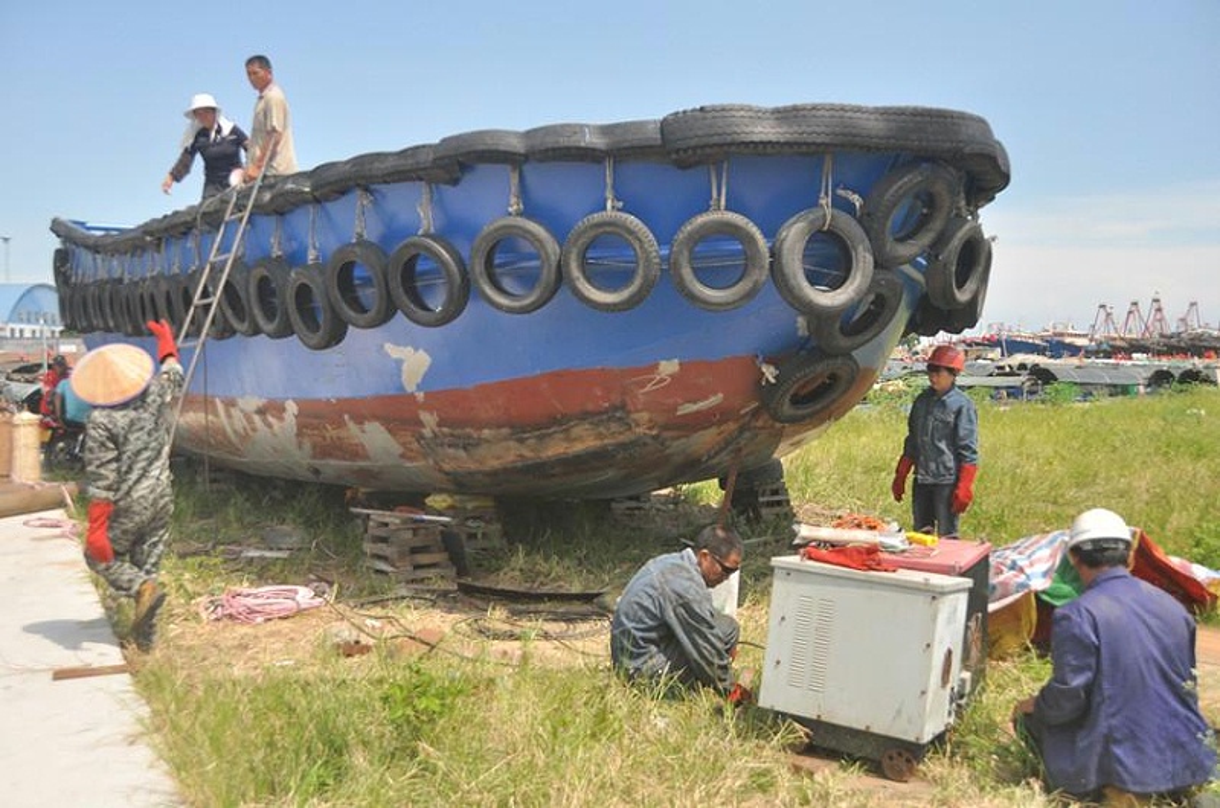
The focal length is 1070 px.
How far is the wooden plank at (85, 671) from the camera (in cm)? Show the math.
Opposite edges: (51, 675), (129, 667)
True size ≈ 30.9 cm
Apparent size = √((129 − 51)² + (675 − 667)²) = 78 px
Distance = focal length × true size ÷ apparent size = 1070 × 30.9 ÷ 78 = 423.9 cm
